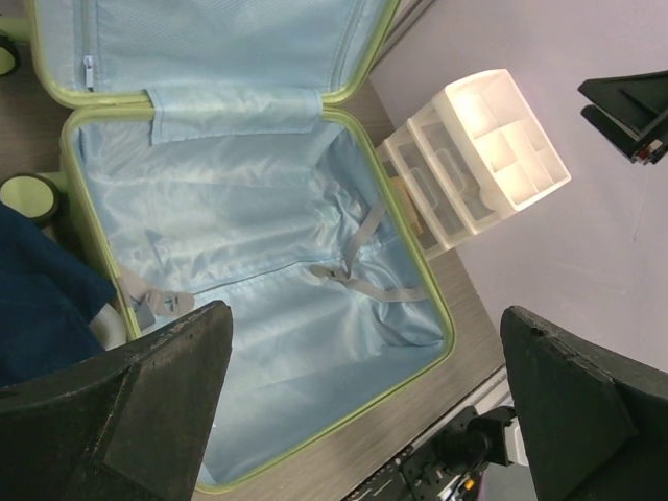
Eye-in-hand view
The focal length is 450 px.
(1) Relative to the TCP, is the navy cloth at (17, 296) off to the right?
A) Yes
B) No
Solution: B)
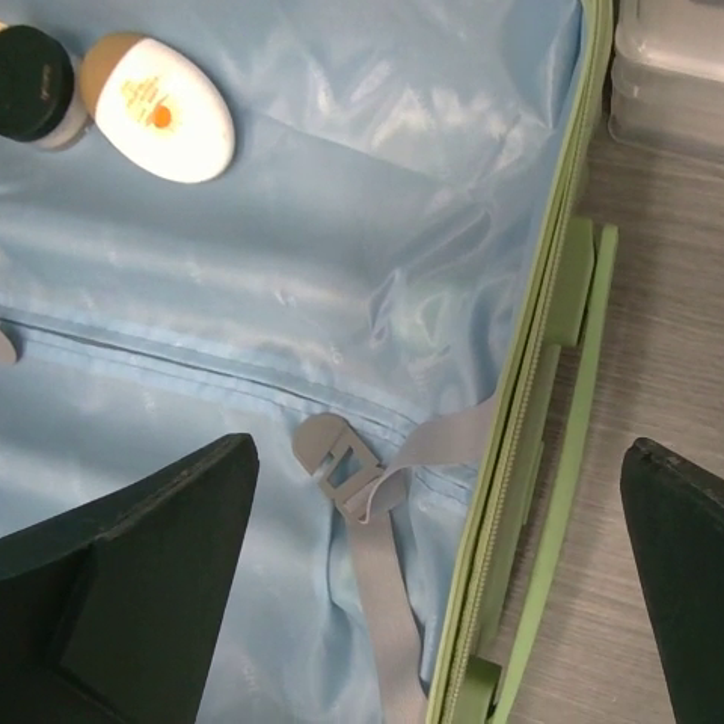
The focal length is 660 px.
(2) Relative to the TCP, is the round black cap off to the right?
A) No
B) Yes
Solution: A)
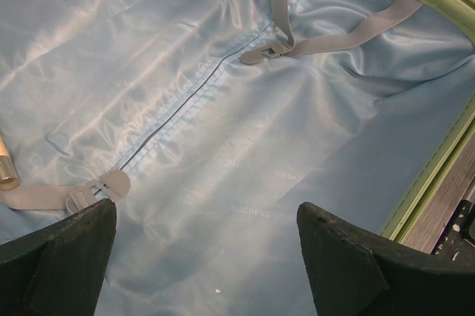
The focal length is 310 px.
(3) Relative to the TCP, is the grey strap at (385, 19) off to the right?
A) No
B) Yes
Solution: B)
